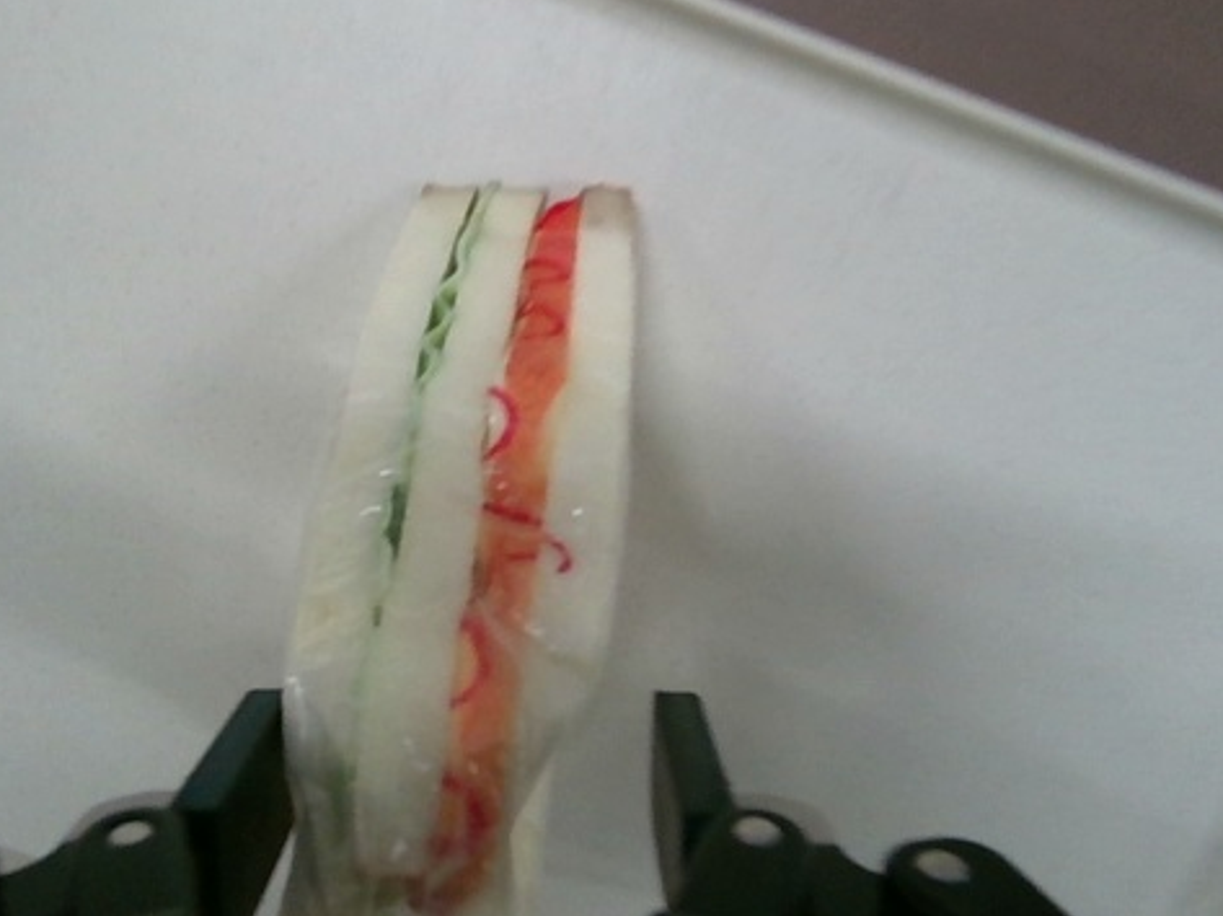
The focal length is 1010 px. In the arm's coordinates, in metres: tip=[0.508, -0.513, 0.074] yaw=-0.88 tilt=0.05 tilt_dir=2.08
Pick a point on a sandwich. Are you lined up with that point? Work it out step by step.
Sandwich: at (482, 555)
Going straight down, the gripper lands at: (478, 733)
Offset right in the picture ≈ 0.001 m
Offset up in the picture ≈ 0.031 m
Picture right, in the arm's axes = (cos(yaw), sin(yaw)) = (cos(-0.88), sin(-0.88)) = (0.637, -0.771)
Picture up, in the arm's axes = (-sin(yaw), cos(yaw)) = (0.771, 0.637)
Move = offset right × picture right + offset up × picture up = 0.001 × (0.637, -0.771) + 0.031 × (0.771, 0.637) = (0.025, 0.019) m
Target = tip + move = (0.508, -0.513) + (0.025, 0.019) = (0.533, -0.494) m
Length of the move = √(0.025² + 0.019²) = 0.031 m
Lined up (within 0.02 m)? 0.031 ≥ 0.02, so no
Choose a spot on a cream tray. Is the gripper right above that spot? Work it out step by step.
Cream tray: at (55, 296)
Going straight down, the gripper lands at: (478, 733)
Offset right in the picture ≈ -0.105 m
Offset up in the picture ≈ 0.069 m
Picture right, in the arm's axes = (cos(yaw), sin(yaw)) = (cos(-0.88), sin(-0.88)) = (0.637, -0.771)
Picture up, in the arm's axes = (-sin(yaw), cos(yaw)) = (0.771, 0.637)
Move = offset right × picture right + offset up × picture up = -0.105 × (0.637, -0.771) + 0.069 × (0.771, 0.637) = (-0.014, 0.125) m
Target = tip + move = (0.508, -0.513) + (-0.014, 0.125) = (0.494, -0.388) m
Length of the move = √((-0.014)² + 0.125²) = 0.126 m
Lined up (within 0.02 m)? 0.126 ≥ 0.02, so no
